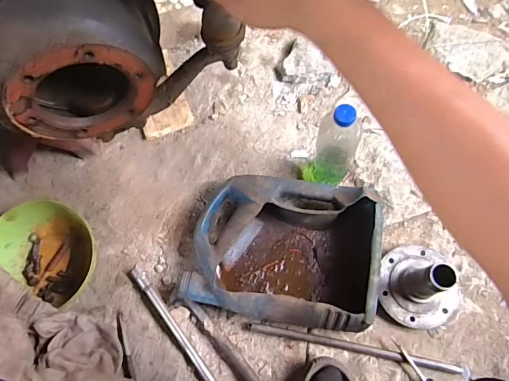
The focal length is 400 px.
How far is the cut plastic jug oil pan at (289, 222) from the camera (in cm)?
70.2
